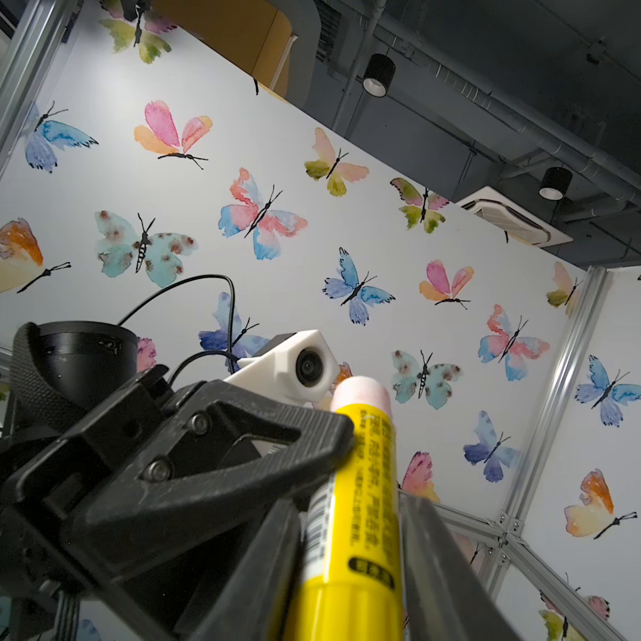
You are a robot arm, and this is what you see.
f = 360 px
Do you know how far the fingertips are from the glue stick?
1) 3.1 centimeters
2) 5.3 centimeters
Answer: 1) 3.1 centimeters
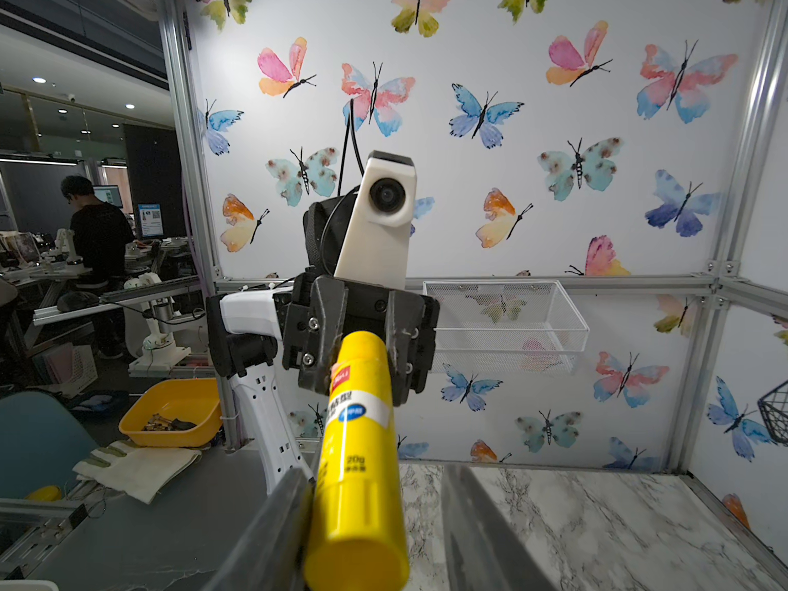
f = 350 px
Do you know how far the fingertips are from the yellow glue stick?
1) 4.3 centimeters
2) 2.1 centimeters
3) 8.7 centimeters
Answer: 2) 2.1 centimeters
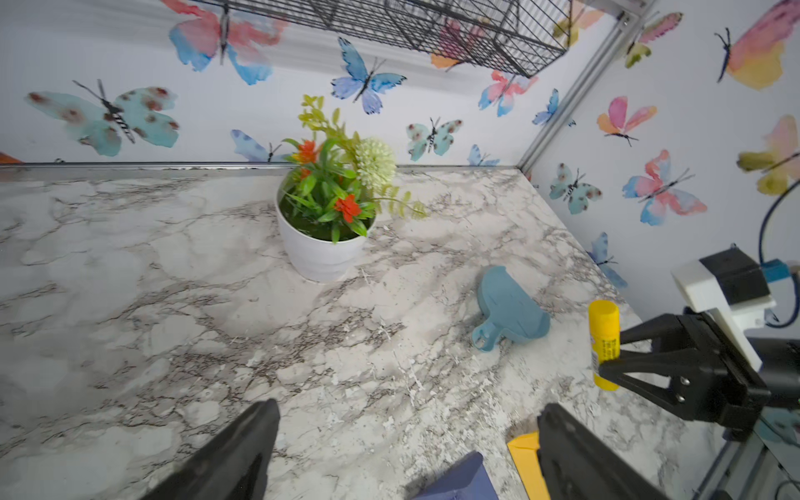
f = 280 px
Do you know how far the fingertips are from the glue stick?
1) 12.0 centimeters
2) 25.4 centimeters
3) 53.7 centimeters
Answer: 2) 25.4 centimeters
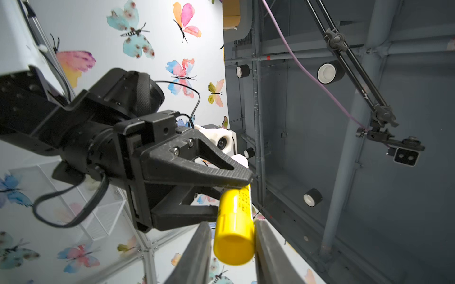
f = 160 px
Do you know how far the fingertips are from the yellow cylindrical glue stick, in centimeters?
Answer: 1.0 centimeters
